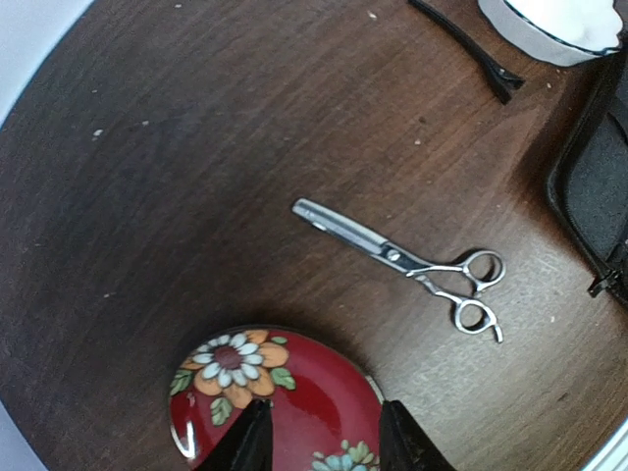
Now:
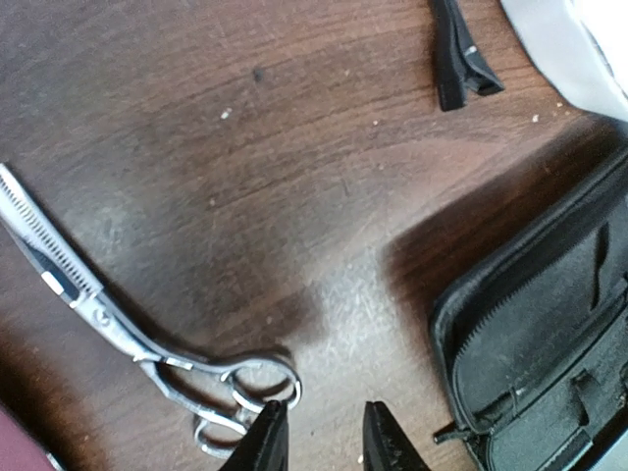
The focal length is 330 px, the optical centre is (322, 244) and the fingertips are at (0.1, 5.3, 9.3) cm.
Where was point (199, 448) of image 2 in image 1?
[461, 332]
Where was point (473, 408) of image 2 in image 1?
[603, 256]
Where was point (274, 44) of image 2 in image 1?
[422, 105]
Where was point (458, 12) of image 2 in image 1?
[485, 53]
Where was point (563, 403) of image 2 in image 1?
out of view
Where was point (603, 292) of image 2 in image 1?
out of view
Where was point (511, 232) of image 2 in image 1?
[563, 141]
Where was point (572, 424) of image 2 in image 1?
out of view
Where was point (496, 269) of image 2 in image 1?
[563, 157]
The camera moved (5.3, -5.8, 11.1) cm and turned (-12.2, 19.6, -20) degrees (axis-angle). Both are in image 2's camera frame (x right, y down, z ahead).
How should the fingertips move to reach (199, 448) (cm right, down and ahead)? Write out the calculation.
In image 1: (461, 332)
Lens distortion: too large to triangulate
Depth ≈ 12.0 cm
Right of the camera ≈ -5.4 cm
Down from the camera ≈ 9.0 cm
From the fingertips = (right, down, depth) - fingertips = (-5.4, 9.0, 12.0) - (0.1, 5.3, 9.3) = (-5.5, 3.7, 2.7) cm
Would closing now pinch that exact spot? no
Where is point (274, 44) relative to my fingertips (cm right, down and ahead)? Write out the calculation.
In image 1: (422, 105)
Lens distortion: too large to triangulate
Depth ≈ 9.5 cm
Right of the camera ≈ -1.6 cm
Down from the camera ≈ -6.6 cm
From the fingertips = (right, down, depth) - fingertips = (-1.6, -6.6, 9.5) - (0.1, 5.3, 9.3) = (-1.7, -11.9, 0.2) cm
Would closing now pinch that exact spot? no
